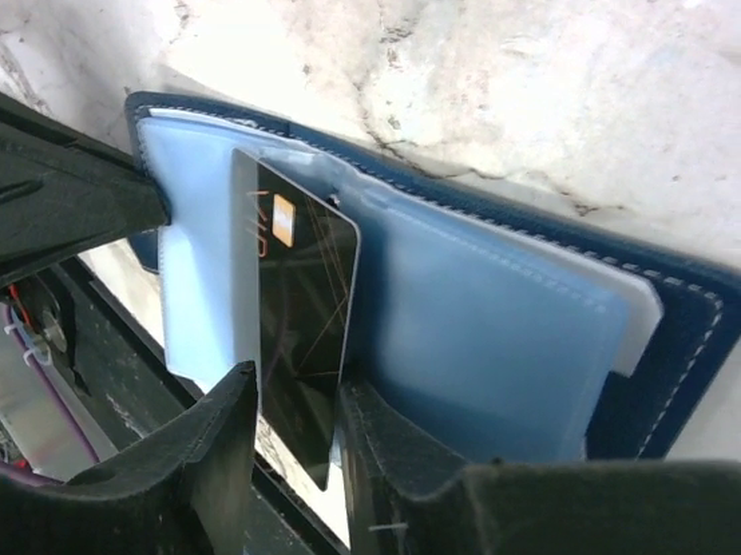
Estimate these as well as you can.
Input: How far to the left or right of where the gripper is pointing is the card holder at 644,408? In inches, please.
Output: Measured left/right from the fingertips, the card holder at 644,408 sits 2.5 inches to the right.
Input: how far is the hand from the blue cover at 483,389 at the finger tips
In inches, please.
Output: The gap from the gripper tips to the blue cover at 483,389 is around 2.3 inches.
